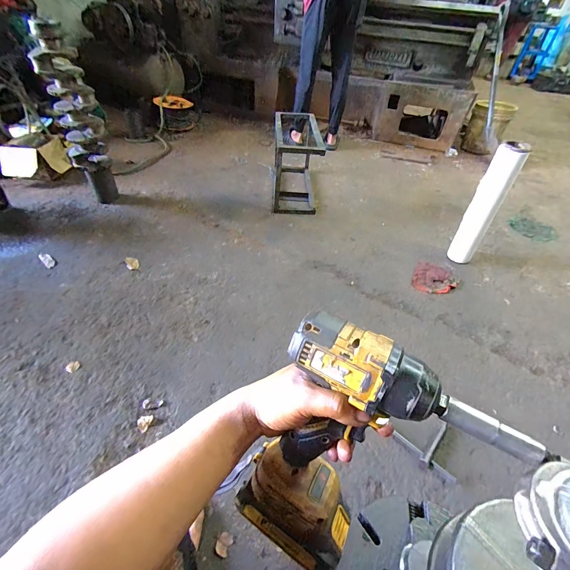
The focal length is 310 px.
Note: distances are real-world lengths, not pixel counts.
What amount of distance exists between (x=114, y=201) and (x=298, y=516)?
175.1cm

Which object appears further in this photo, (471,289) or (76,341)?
(471,289)

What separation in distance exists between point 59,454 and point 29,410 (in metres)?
0.161

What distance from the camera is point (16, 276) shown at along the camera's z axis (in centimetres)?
119.4

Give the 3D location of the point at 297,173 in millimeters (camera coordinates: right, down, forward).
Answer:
(83, -731, 2043)

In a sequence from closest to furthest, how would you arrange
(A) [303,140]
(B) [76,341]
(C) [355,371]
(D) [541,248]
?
(C) [355,371]
(B) [76,341]
(D) [541,248]
(A) [303,140]

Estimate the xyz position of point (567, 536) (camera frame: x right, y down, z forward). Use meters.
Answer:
(0.174, 0.155, 0.192)

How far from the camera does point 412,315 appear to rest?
1218 mm

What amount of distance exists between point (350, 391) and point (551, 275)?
1688mm

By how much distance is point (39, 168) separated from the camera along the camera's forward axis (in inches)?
67.93

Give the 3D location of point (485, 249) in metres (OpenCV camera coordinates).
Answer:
(1.015, -0.181, 1.577)

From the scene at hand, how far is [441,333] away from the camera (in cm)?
115.9

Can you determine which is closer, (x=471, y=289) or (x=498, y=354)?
(x=498, y=354)

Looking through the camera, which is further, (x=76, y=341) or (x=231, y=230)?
(x=231, y=230)

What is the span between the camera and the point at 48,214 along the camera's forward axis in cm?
153.5

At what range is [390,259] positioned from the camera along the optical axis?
1.464 m

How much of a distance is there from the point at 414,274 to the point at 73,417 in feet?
4.366

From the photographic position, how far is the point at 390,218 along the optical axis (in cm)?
171.1

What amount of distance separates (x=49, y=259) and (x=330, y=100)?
198.7 cm

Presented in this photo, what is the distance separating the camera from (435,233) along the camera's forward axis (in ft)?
5.322

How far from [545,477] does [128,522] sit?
1.010 ft

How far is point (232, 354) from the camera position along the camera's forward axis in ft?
3.404

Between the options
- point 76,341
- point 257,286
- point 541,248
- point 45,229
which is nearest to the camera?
point 76,341
